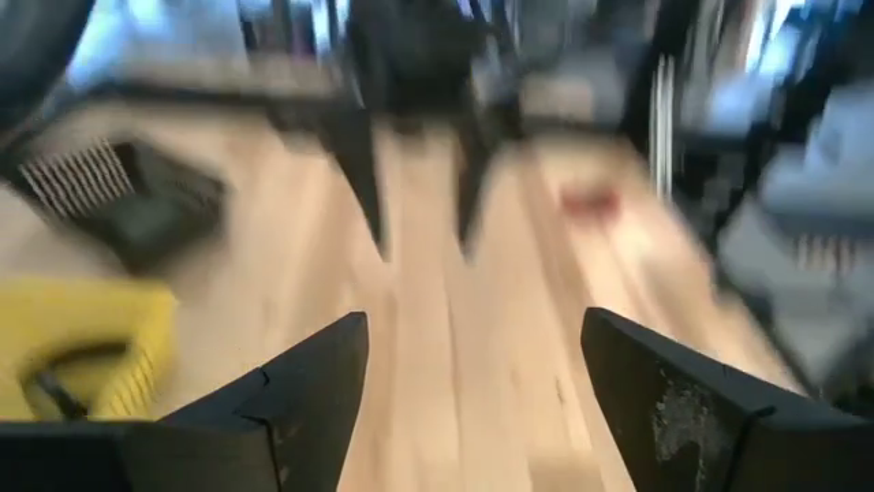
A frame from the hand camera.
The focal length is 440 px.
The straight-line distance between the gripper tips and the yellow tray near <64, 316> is 30.8 centimeters.
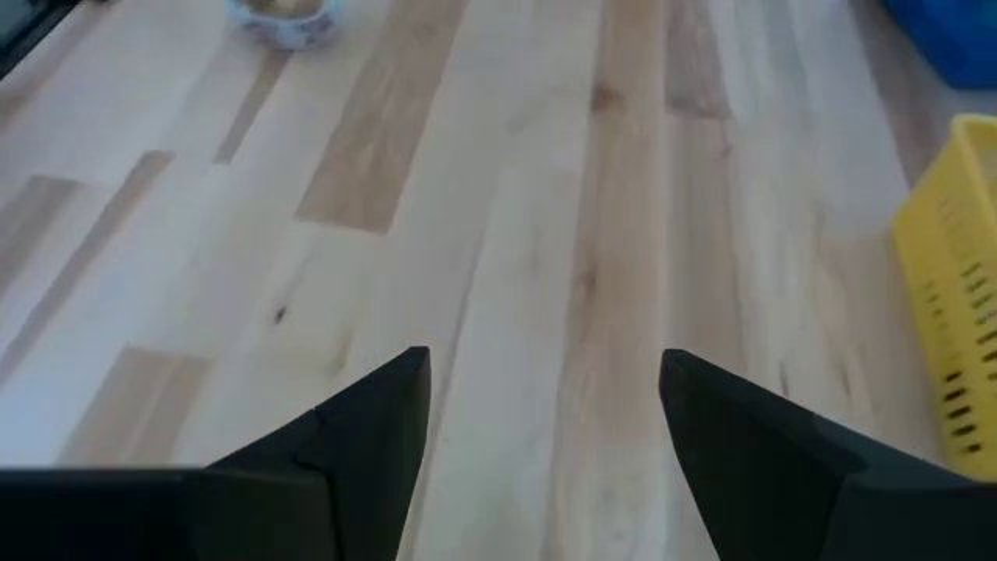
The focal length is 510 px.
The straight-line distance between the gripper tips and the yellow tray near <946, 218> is 21.6 centimeters.
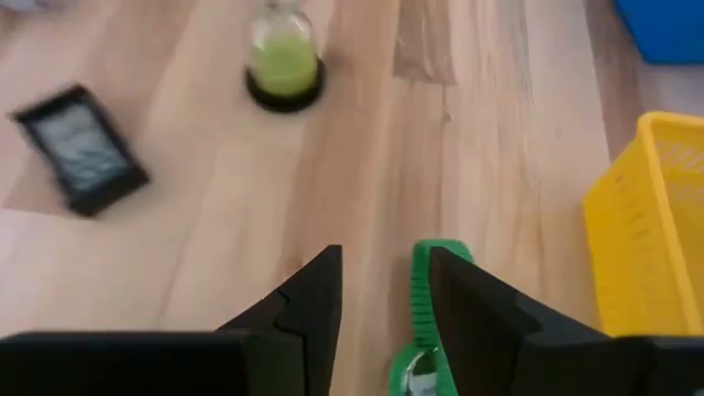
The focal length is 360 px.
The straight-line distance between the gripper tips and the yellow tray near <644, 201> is 11.1 centimeters.
